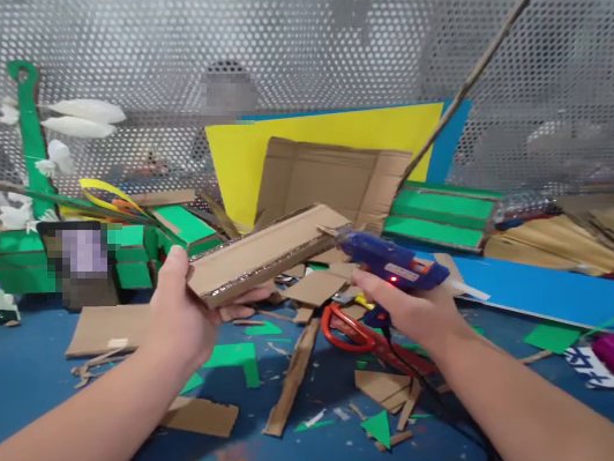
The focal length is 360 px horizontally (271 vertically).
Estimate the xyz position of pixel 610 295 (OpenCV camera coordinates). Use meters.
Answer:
(0.431, 0.128, 0.547)

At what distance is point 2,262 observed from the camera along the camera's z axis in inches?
17.75

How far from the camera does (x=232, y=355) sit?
1.304 feet

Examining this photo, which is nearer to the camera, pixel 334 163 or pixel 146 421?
pixel 146 421

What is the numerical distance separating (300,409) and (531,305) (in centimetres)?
37.4

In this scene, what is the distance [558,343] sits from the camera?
453 millimetres

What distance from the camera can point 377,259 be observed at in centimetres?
32.2

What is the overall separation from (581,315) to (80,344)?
648mm

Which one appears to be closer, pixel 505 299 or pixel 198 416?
pixel 198 416

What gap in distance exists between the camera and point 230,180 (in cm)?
67.4

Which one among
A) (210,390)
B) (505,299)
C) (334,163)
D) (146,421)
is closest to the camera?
(146,421)

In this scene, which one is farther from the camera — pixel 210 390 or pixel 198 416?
pixel 210 390

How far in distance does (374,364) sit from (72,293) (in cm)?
41.6

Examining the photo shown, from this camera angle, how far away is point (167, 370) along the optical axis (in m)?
0.258

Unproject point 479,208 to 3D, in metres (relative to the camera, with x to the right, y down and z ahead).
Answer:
(0.266, -0.037, 0.628)

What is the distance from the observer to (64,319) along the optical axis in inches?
17.92

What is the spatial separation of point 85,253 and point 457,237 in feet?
1.854

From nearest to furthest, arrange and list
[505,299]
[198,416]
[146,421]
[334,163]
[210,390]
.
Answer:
1. [146,421]
2. [198,416]
3. [210,390]
4. [505,299]
5. [334,163]

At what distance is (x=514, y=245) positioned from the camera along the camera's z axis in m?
0.692

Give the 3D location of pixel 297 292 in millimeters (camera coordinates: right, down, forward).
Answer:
(-15, 121, 522)

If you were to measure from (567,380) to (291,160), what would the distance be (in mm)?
567

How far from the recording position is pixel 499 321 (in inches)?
19.58

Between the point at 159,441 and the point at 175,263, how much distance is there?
22.4 centimetres
